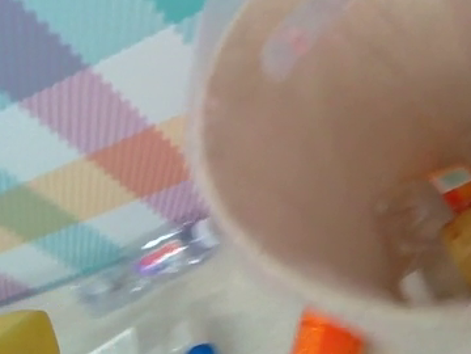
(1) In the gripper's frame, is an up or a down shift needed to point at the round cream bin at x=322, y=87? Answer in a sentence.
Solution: For pointing at the round cream bin at x=322, y=87, the required vertical shift in the gripper's own frame is down.
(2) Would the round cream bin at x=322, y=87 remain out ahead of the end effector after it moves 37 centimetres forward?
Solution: nope
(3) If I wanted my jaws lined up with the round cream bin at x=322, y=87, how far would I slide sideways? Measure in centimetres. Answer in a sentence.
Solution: The left-right offset of the round cream bin at x=322, y=87 with respect to the end effector is 1.1 centimetres right.
